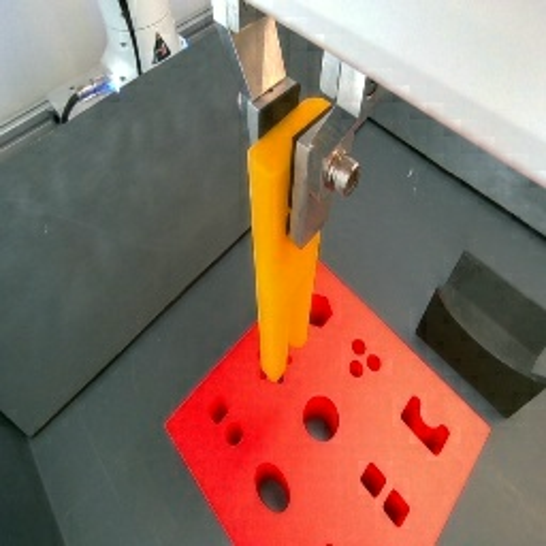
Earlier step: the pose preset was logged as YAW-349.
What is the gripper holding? a yellow-orange pronged piece
the depth at point column 201, row 470 in millimeters? 316 millimeters
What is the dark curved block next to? the red board with holes
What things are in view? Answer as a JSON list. ["gripper", "yellow-orange peg piece", "red board with holes", "dark grey block with a curved side", "dark grey panels", "white robot part"]
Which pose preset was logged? YAW-349
Depth estimate for point column 114, row 143, please. Report lengths in millimeters. 412 millimeters
How far does point column 124, row 22 lie from the point of view of this shot in millimeters? 535 millimeters
